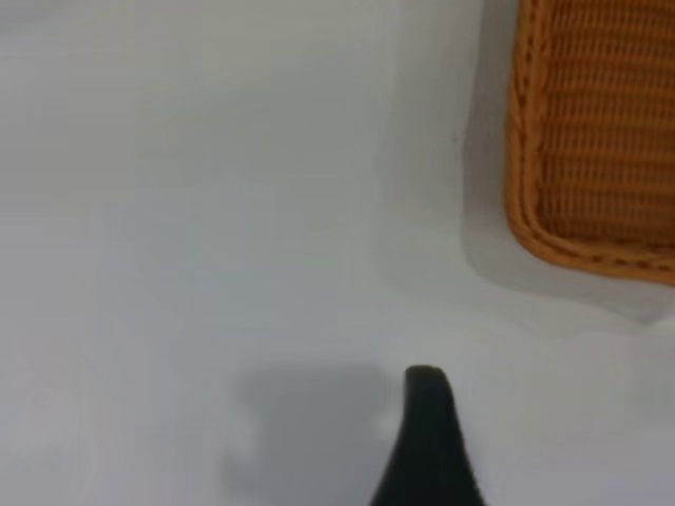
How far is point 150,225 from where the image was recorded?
0.47 meters

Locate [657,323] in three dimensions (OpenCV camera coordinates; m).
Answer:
(0.213, 0.043, 0.444)

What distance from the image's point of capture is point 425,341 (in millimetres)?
445

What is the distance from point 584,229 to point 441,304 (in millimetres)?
108

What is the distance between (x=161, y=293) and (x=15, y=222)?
0.393 feet

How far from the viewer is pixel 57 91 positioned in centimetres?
49.0

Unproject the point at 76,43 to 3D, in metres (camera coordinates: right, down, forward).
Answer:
(-0.204, -0.166, 0.498)

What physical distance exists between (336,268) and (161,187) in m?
0.14

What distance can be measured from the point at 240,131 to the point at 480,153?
6.97 inches

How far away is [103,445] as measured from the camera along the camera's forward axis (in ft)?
1.43

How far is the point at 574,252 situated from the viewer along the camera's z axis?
0.37 m

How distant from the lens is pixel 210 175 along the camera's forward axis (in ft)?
1.55

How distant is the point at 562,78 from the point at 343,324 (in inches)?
9.07

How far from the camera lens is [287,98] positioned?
1.593ft

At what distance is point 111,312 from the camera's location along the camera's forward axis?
45.4 centimetres

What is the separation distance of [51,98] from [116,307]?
169 mm

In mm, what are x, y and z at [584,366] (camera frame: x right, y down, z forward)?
(162, 71, 439)

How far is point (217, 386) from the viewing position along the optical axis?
0.44 m
